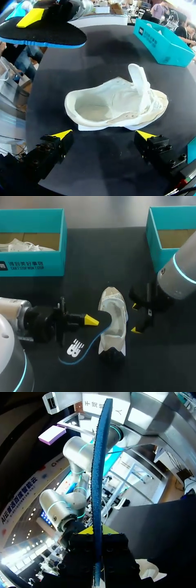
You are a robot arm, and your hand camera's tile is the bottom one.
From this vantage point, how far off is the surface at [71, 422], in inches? ~99.1 inches
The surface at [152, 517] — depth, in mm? ~367 millimetres
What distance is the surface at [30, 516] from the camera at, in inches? ~195.7 inches
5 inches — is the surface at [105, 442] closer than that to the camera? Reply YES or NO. YES
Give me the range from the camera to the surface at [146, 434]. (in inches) ~13.0 inches
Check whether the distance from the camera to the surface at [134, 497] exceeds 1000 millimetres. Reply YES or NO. YES
